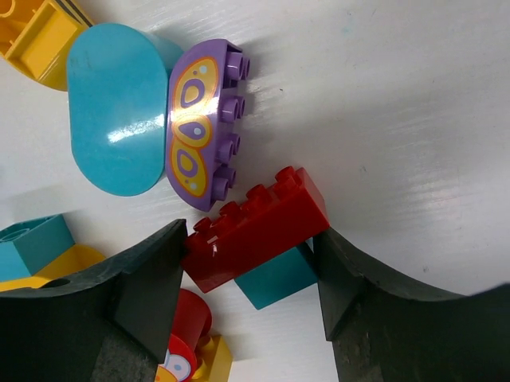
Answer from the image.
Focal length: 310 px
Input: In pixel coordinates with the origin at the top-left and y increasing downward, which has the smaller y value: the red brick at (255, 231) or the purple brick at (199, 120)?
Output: The purple brick.
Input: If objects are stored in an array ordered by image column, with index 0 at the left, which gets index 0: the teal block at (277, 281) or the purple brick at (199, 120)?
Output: The purple brick.
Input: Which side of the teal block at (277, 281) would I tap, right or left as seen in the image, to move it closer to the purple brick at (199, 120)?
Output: Right.
